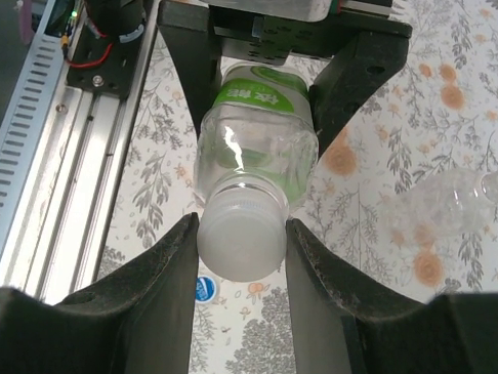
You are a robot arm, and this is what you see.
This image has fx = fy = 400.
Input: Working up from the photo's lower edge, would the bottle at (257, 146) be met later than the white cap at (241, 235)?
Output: Yes
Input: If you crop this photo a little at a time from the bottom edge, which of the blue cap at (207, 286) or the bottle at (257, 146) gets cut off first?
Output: The blue cap
